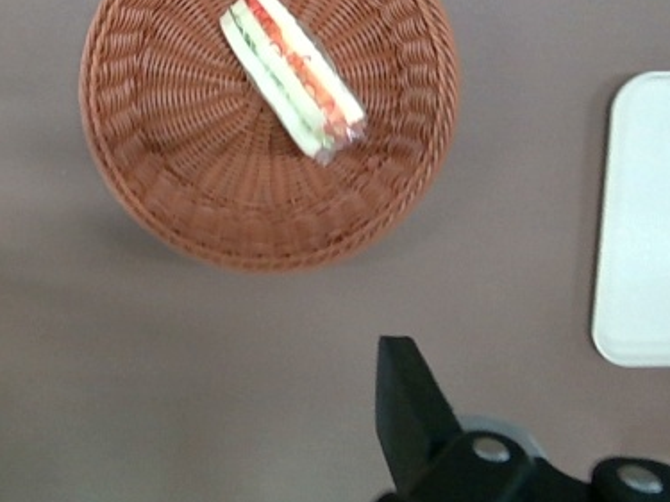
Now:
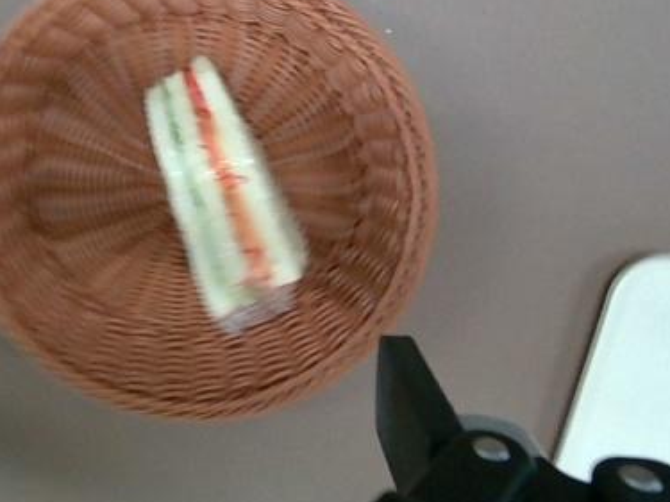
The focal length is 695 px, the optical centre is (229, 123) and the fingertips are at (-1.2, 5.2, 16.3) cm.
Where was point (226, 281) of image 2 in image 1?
[311, 128]
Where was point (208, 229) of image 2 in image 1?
[289, 98]
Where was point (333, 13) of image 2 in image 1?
out of view
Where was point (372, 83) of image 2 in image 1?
out of view
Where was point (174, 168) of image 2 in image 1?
[253, 65]
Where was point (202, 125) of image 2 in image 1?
[268, 29]
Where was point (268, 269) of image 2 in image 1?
[340, 113]
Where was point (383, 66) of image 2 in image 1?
out of view
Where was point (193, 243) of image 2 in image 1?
[280, 111]
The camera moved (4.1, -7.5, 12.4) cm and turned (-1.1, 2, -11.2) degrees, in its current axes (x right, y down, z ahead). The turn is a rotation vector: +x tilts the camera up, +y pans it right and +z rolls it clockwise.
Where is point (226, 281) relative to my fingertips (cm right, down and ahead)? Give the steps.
In image 1: (311, 128)
Lens distortion: small
With the camera's turn undone = (311, 128) rotated by (1.1, -2, 11.2) degrees = (285, 128)
Parallax in y = 128 - 281 = -153 px
Pixels from centre = 128 - 123 = 5 px
Depth = (focal length * move down - pixels from centre * move ahead) / parallax = (695 * (-7.5) - 5 * 12.4) / (-153) = (-5212.5 - 62) / (-153) = -5274.5 / (-153) = 34.5 cm
Right of the camera = (x - centre x) * depth / focal length = (226 - 229) * 34.5 / 695 = -0.1 cm
Down from the camera = (y - centre y) * depth / focal length = (281 - 123) * 34.5 / 695 = 7.8 cm
From the fingertips = (right, down, depth) - fingertips = (-0.1, 7.8, 34.5) - (-1.2, 5.2, 16.3) = (1.1, 2.6, 18.2) cm
Would closing now pinch that exact spot? no
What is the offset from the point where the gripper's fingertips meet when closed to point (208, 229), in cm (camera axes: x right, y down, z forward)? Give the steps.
In image 1: (289, 98)
Lens distortion: small
With the camera's turn undone = (289, 98) rotated by (1.1, -2, 11.2) degrees = (270, 95)
Parallax in y = 95 - 229 = -134 px
Pixels from centre = 95 - 123 = -28 px
Depth = (focal length * move down - pixels from centre * move ahead) / parallax = (695 * (-7.5) - (-28) * 12.4) / (-134) = (-5212.5 - (-347.2)) / (-134) = -4865.3 / (-134) = 36.3 cm
Right of the camera = (x - centre x) * depth / focal length = (208 - 229) * 36.3 / 695 = -1.1 cm
Down from the camera = (y - centre y) * depth / focal length = (229 - 123) * 36.3 / 695 = 5.5 cm
From the fingertips = (right, down, depth) - fingertips = (-1.1, 5.5, 36.3) - (-1.2, 5.2, 16.3) = (0.1, 0.3, 20.0) cm
Would closing now pinch that exact spot? no
